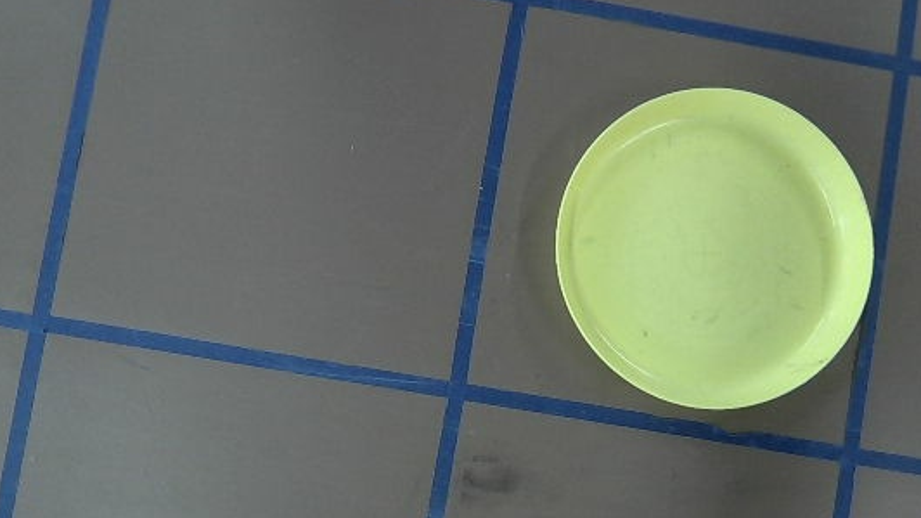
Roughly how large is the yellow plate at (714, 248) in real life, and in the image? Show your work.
Real span ≈ 18.3 cm
Endpoints: (714, 89), (714, 407)
Span in pixels = 407 − 89 = 318 px
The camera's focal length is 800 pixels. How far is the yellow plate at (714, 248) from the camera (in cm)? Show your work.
Depth = focal length × real span / span in pixels = 800 × 18.3 / 318 = 46.0 cm
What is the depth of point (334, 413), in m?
0.465
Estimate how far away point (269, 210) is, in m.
0.467
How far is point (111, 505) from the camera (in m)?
0.460
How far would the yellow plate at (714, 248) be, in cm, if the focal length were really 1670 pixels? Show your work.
Depth = focal length × real span / span in pixels = 1670 × 18.3 / 318 = 96.1 cm
